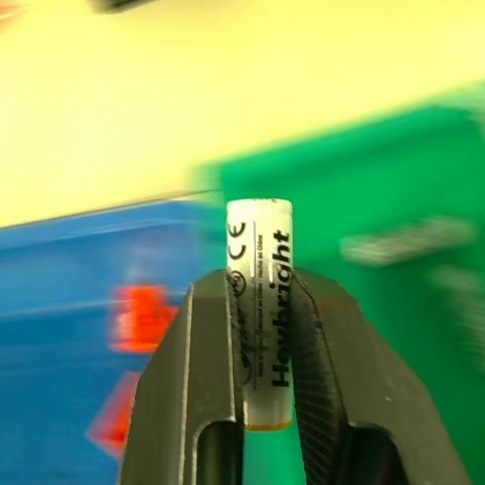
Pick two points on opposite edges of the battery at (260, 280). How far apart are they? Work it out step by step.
Physical span: about 4.6 cm
Edge pixels: (260, 199), (260, 430)
Span in pixels = 430 - 199 = 231 px
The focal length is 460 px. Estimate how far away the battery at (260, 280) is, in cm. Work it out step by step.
Depth = focal length * physical span / span in pixels = 460 * 4.6 / 231 = 9.2 cm
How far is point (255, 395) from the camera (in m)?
0.09
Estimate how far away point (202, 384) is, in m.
0.06
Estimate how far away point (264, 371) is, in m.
0.09
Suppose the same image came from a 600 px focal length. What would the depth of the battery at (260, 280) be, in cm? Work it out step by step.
Depth = focal length * physical span / span in pixels = 600 * 4.6 / 231 = 11.9 cm
